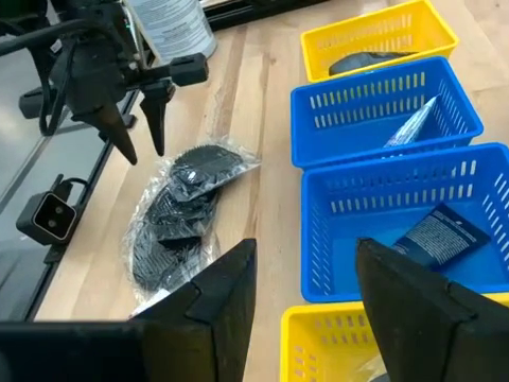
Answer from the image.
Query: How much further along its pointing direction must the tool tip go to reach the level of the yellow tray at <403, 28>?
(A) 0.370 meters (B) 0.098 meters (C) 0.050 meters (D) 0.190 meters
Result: A
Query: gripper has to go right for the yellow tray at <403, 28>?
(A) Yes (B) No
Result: A
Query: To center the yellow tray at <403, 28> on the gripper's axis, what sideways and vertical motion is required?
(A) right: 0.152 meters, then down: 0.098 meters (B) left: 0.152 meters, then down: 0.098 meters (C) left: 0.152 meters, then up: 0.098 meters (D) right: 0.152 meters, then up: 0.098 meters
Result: D
